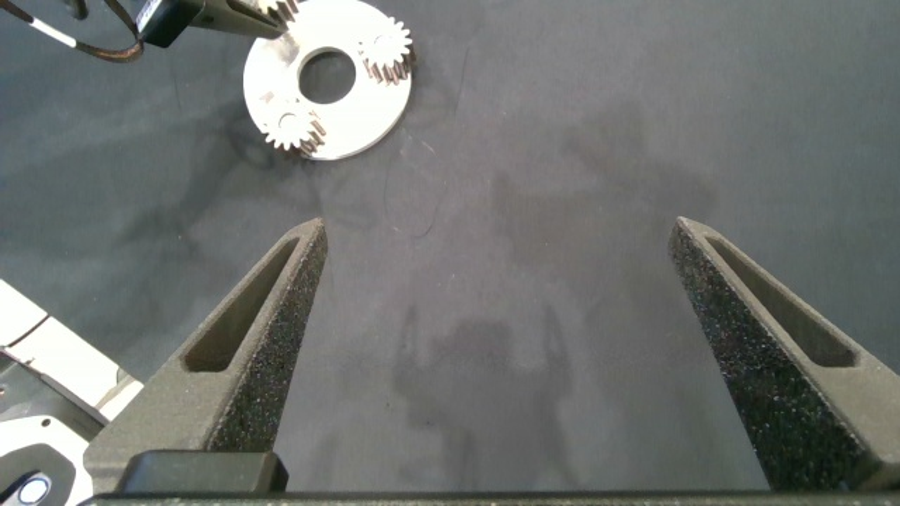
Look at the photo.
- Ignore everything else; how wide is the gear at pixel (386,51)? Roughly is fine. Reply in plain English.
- From the image, the width of the gear at pixel (386,51) is estimated at 4 centimeters.
